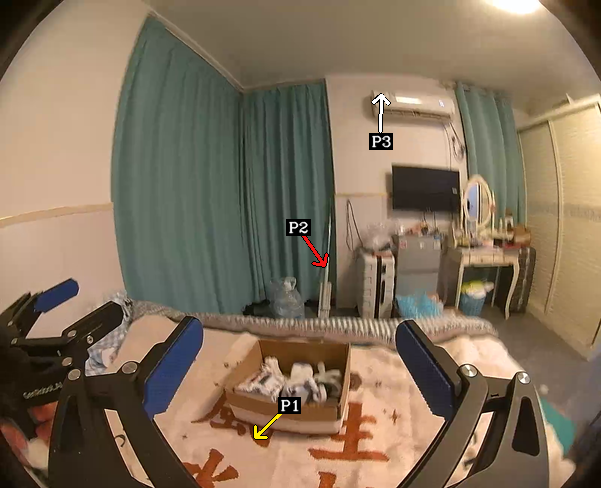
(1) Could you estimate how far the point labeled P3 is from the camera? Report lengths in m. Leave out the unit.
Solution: 1.732
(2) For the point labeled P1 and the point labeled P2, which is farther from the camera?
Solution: point labeled P2
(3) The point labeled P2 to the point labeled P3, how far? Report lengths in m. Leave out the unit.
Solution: 1.814
